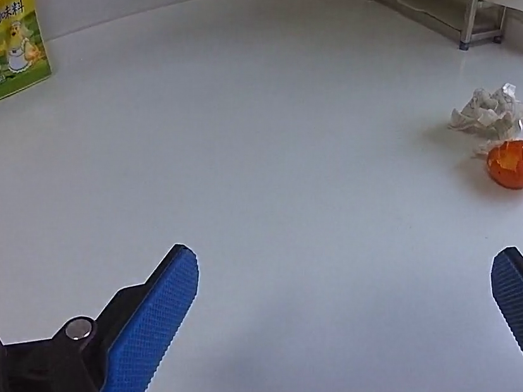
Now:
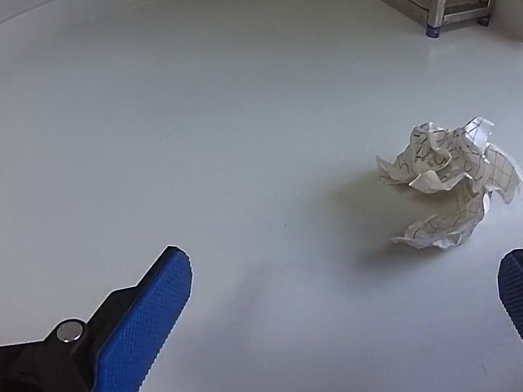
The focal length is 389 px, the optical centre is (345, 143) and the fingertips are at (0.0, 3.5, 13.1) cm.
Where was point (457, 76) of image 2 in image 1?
[483, 76]
